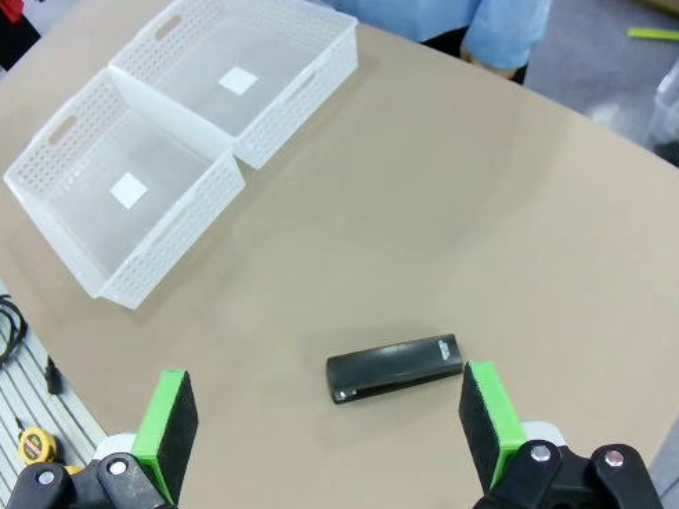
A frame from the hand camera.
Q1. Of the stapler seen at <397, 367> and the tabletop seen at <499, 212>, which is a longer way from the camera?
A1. The tabletop.

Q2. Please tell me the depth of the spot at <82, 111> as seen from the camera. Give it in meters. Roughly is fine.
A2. 0.61 meters.

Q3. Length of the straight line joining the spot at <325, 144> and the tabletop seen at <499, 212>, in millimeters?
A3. 212 millimeters.

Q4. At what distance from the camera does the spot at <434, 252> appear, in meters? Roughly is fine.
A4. 0.49 meters.

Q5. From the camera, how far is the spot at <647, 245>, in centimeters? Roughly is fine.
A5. 44 centimeters.

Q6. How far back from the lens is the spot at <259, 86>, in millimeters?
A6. 629 millimeters.

